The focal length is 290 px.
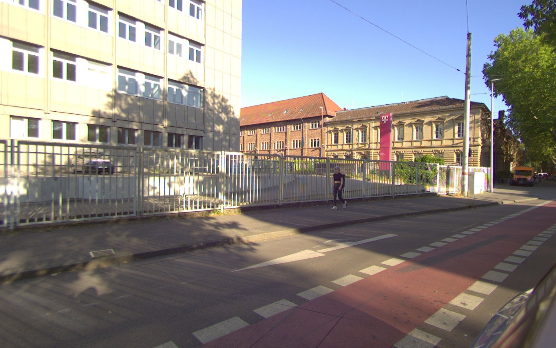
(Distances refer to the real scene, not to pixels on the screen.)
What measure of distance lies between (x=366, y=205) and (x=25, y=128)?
24482 millimetres

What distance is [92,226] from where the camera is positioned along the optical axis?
6915 mm

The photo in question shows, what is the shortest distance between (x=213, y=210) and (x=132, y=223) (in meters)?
2.44

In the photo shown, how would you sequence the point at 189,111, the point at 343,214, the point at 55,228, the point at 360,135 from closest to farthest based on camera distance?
the point at 55,228
the point at 343,214
the point at 189,111
the point at 360,135

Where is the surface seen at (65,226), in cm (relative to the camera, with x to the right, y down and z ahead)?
(-484, 125, 667)

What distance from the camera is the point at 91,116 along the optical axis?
2412 cm

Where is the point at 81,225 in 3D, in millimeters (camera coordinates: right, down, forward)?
(-4623, 1253, 6892)

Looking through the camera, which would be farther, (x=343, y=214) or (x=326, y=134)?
(x=326, y=134)

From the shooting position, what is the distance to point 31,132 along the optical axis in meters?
21.6

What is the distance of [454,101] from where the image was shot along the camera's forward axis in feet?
137

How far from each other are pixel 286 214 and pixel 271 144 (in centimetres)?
5459

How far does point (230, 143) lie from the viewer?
115 ft

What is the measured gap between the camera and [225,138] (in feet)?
113

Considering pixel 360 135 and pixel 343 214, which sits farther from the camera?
pixel 360 135

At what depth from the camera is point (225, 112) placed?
34.4 meters

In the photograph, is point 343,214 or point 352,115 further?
point 352,115

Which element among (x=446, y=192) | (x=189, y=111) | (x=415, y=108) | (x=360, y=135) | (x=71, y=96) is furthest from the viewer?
(x=360, y=135)

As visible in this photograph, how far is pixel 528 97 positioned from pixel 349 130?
79.4 feet

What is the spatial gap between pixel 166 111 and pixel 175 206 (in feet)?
72.9

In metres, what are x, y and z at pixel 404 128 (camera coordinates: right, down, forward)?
(20.25, -6.35, 44.67)

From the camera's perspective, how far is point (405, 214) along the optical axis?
36.0 ft

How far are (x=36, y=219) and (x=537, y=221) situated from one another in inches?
578

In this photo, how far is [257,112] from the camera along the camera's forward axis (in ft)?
232
